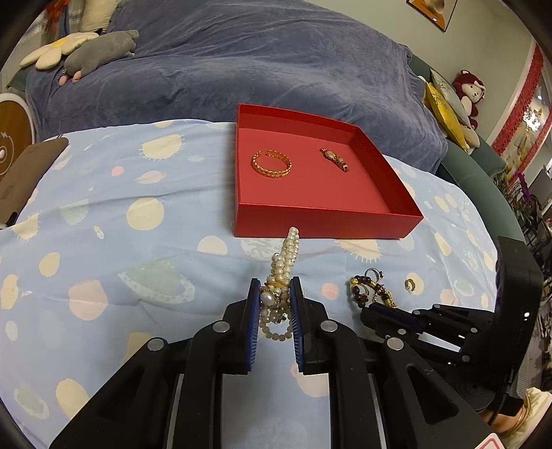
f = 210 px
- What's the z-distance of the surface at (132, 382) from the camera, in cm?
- approx. 4.4 cm
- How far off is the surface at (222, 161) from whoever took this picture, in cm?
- approx. 28.5 cm
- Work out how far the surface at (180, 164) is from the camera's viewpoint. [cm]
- approx. 26.1 cm
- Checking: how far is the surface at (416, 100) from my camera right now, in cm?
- approx. 101.8 cm
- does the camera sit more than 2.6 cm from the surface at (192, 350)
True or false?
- true
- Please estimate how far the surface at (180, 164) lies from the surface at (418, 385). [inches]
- approx. 12.1 in
